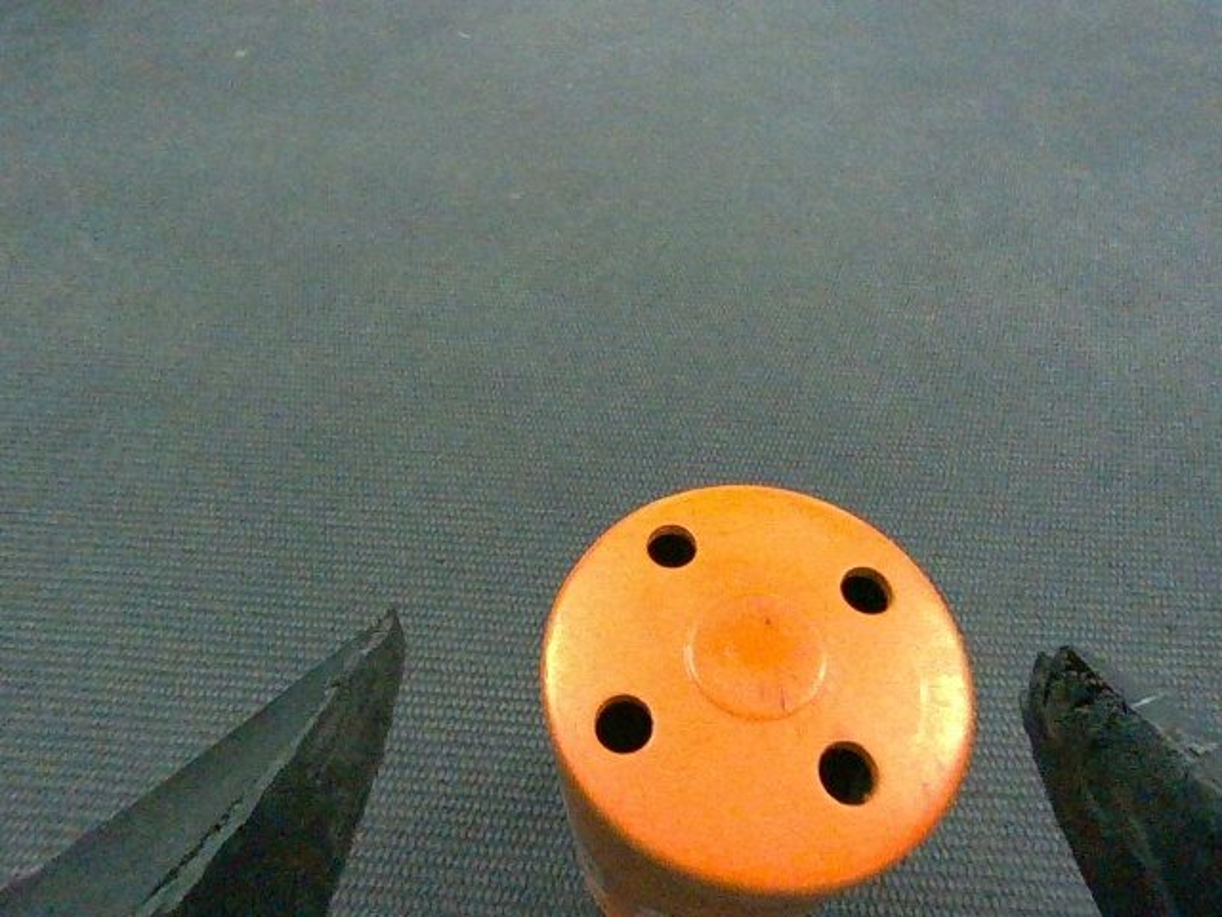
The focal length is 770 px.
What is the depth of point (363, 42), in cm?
36.7
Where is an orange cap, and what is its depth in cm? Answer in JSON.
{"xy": [758, 690], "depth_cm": 7.4}
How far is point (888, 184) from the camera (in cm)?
29.0
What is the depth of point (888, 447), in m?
0.202
